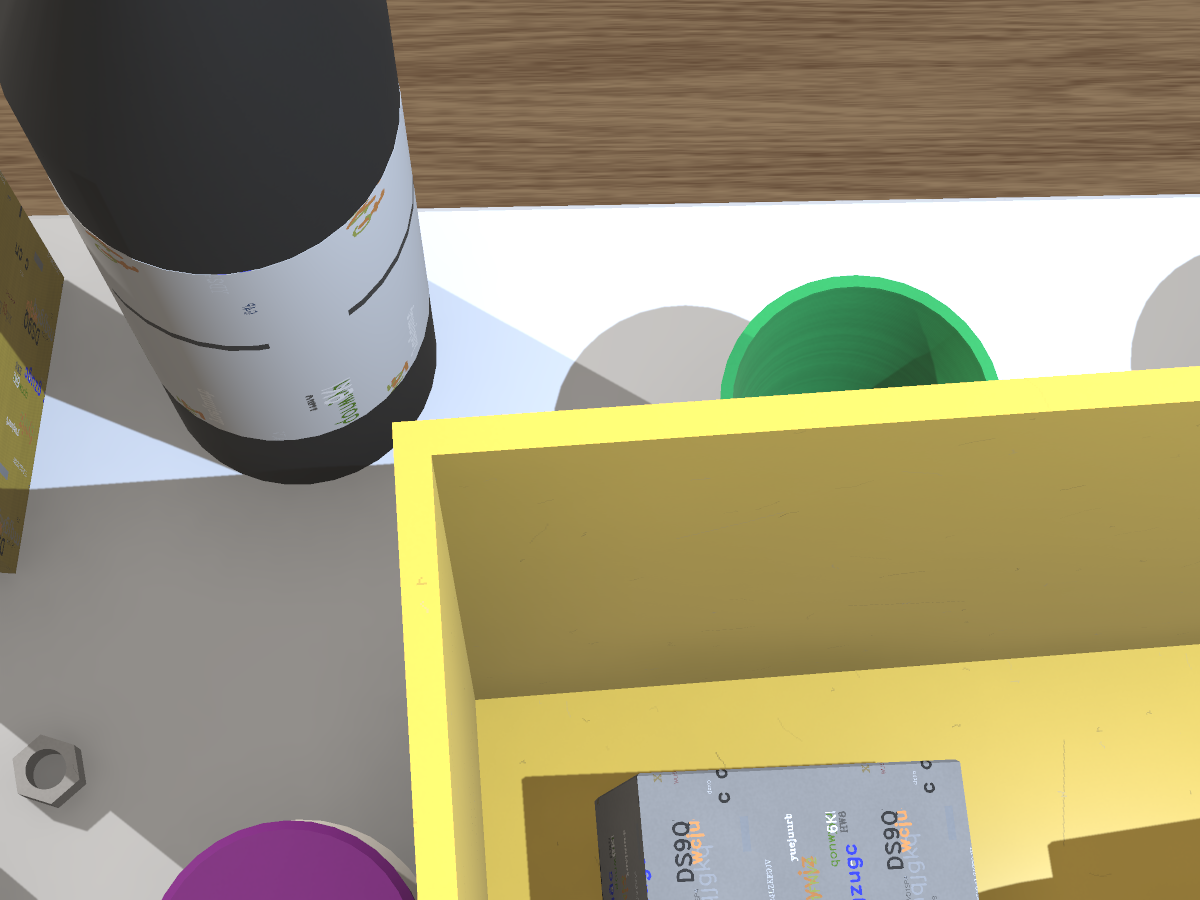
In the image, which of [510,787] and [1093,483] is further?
[510,787]

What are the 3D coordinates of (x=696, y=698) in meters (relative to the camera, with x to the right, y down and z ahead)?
(0.026, 0.066, 0.531)

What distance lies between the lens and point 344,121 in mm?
377

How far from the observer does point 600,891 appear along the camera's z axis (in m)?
0.515

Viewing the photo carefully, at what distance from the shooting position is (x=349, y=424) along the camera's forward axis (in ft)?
1.686

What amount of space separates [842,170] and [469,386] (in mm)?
1066

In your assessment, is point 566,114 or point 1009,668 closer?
point 1009,668

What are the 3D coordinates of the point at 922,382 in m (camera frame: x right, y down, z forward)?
(0.082, -0.017, 0.507)

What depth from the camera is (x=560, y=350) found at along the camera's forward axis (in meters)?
0.563

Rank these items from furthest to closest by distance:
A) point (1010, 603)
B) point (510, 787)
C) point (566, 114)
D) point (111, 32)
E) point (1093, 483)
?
point (566, 114) > point (510, 787) > point (1010, 603) > point (1093, 483) > point (111, 32)

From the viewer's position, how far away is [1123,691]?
53.5 centimetres

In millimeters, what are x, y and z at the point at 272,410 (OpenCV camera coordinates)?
(-81, -10, 488)

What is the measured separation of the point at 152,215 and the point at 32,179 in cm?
124.3

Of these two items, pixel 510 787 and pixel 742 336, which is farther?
pixel 510 787

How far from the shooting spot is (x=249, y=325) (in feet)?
1.423

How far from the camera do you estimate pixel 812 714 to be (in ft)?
1.741

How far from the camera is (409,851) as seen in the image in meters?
0.520

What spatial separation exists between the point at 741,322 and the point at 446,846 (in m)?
0.288

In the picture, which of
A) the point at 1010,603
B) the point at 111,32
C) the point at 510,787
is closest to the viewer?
the point at 111,32

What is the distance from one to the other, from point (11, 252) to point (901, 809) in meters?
0.266

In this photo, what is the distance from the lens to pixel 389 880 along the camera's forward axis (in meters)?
0.392

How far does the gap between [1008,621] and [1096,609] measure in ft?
0.070

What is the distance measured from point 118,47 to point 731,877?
0.237 m
